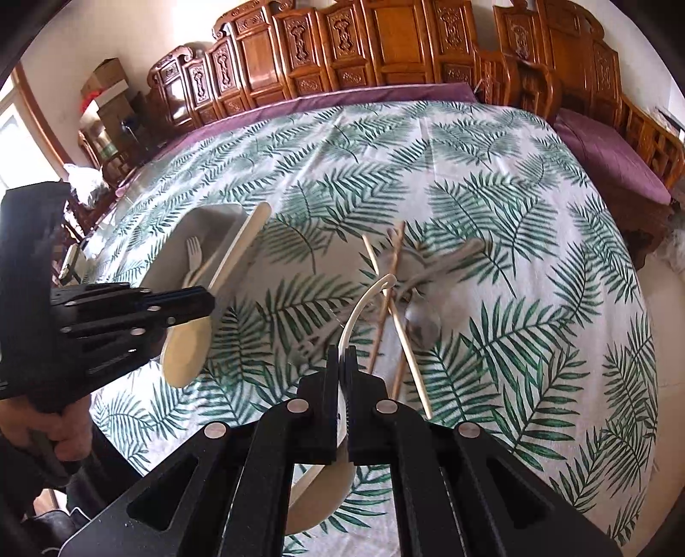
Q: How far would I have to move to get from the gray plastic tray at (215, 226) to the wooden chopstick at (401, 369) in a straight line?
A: roughly 0.311 meters
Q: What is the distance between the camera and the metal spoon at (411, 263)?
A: roughly 0.258 meters
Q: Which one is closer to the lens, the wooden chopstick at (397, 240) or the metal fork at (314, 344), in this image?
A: the metal fork
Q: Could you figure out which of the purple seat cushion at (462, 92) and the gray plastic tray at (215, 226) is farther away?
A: the purple seat cushion
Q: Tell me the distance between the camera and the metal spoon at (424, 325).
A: roughly 0.222 meters
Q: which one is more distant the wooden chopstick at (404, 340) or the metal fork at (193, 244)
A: the metal fork
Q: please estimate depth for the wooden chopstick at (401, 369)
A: roughly 0.206 meters
